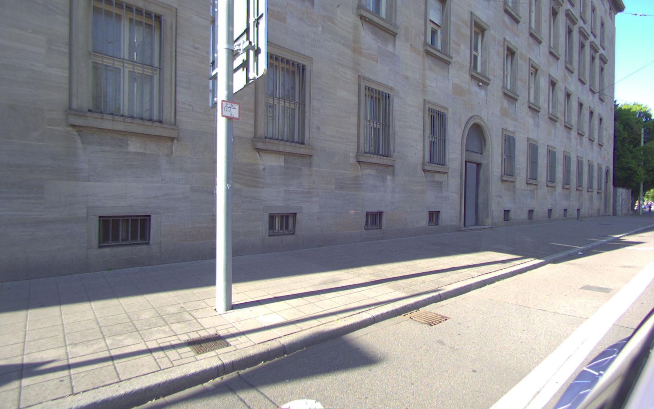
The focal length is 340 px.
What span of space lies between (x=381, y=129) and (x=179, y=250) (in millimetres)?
7099

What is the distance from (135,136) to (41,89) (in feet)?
4.61

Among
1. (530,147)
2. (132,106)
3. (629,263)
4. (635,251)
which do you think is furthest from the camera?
(530,147)

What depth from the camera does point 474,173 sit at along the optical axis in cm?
1497

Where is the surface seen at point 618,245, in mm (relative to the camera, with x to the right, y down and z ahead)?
(10395, 1507, 11873)

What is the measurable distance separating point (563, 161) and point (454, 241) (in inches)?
668

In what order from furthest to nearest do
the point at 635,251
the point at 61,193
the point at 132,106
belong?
the point at 635,251, the point at 132,106, the point at 61,193

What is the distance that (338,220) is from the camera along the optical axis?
30.7 ft

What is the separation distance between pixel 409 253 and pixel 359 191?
2469 mm

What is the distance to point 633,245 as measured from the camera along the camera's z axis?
11.6m

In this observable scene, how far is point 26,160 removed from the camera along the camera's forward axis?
513 cm

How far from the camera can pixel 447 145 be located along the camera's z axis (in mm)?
12868

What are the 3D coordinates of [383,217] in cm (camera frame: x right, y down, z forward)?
(191, 50, 1064)

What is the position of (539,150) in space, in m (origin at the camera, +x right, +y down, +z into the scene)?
(12.27, -2.74, 19.13)

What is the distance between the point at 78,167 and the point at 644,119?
209ft

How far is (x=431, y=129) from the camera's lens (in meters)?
12.2

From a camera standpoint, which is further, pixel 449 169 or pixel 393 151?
pixel 449 169

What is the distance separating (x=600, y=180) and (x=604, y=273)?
28.3 meters

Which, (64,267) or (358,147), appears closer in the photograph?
(64,267)

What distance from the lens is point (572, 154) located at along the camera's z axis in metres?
23.3

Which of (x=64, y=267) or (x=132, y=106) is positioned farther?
(x=132, y=106)

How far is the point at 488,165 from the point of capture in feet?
50.8

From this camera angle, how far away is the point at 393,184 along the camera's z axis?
10.9 meters
